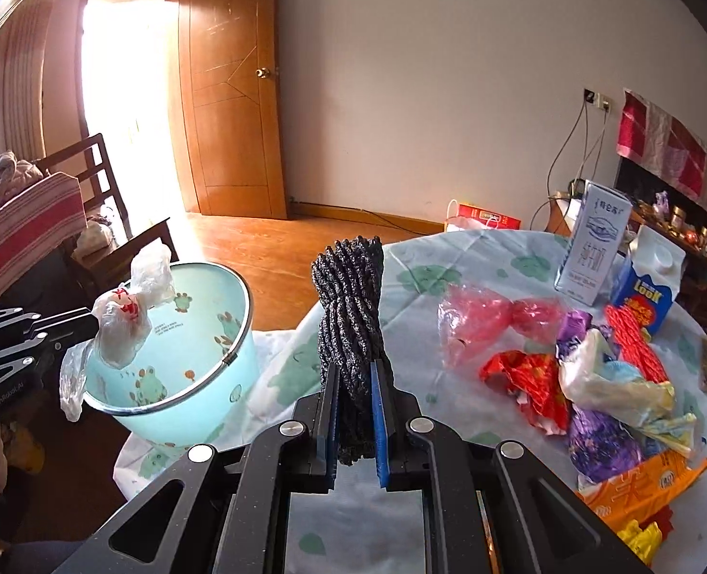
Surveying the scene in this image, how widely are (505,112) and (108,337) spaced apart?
169.2cm

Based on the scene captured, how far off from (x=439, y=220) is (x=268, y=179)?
3.566 ft

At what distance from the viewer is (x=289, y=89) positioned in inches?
57.76

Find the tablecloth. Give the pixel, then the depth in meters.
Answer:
(450,414), 0.174 meters

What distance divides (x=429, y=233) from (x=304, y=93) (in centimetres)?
113.8

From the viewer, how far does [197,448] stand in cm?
6.2

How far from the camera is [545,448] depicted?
14.6 centimetres

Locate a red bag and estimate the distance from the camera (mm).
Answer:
(475, 318), 205 mm

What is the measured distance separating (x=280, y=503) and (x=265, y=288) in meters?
1.33

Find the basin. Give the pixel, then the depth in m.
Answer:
[181,366], 0.396 m

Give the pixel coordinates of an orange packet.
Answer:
(643, 482)

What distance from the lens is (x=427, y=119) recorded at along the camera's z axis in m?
1.37

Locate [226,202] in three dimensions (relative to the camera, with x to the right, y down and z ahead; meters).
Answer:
(-0.916, -0.618, 1.946)

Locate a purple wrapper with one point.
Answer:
[600, 437]

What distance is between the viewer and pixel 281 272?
1421 millimetres

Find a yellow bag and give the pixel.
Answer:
(643, 544)

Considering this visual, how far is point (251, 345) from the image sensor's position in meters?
0.26

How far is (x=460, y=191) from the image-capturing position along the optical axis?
154.3cm

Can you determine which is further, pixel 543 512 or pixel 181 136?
pixel 181 136

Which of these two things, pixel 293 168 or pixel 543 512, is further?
pixel 293 168

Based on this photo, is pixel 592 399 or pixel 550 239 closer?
pixel 592 399

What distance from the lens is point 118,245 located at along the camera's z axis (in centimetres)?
77.9

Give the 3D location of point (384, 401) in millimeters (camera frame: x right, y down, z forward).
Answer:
(10, 36, 87)
